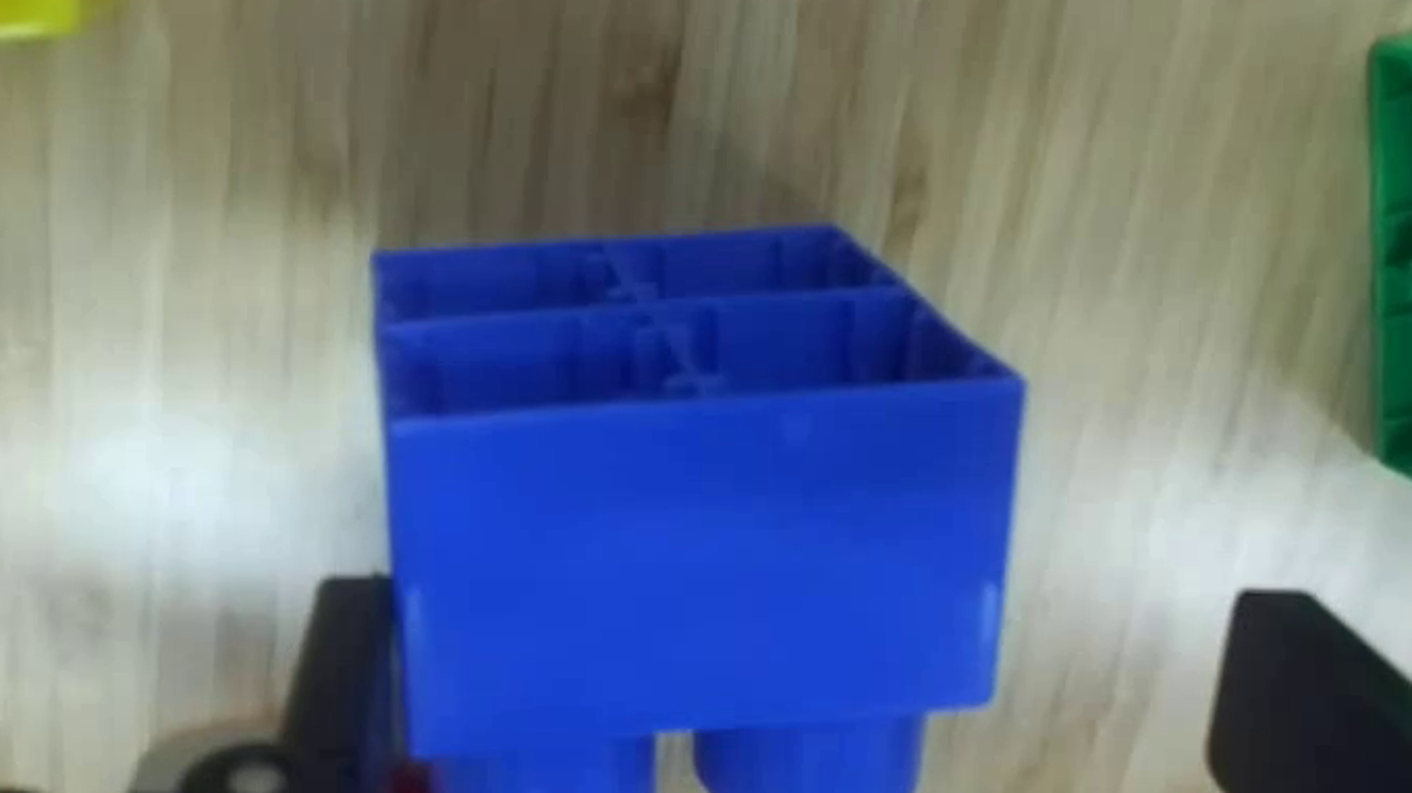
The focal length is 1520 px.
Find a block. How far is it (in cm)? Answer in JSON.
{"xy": [704, 563], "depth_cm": 14.4}
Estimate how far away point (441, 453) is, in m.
0.138
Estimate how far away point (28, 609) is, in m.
0.216
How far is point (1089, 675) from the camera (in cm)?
23.7
